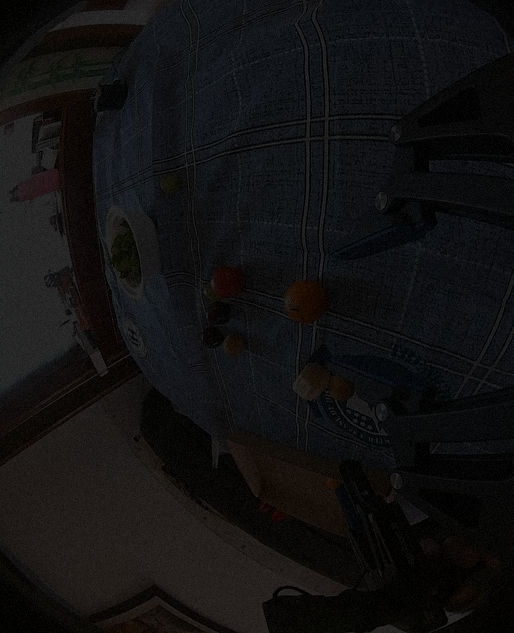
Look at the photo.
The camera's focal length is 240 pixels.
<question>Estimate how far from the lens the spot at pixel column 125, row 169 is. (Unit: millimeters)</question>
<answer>321</answer>
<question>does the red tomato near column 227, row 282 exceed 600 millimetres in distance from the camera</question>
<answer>no</answer>
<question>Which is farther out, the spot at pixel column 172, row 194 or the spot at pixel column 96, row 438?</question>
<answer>spot at pixel column 96, row 438</answer>
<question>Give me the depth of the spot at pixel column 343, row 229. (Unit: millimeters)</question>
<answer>162</answer>
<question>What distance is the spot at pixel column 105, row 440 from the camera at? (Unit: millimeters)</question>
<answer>1155</answer>
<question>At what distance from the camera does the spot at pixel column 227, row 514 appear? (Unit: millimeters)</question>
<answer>956</answer>
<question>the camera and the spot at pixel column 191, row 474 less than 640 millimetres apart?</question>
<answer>no</answer>
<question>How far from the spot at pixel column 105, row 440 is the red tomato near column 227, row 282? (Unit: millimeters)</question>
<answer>1656</answer>
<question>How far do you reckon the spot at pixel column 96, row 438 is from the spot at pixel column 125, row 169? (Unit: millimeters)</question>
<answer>1647</answer>
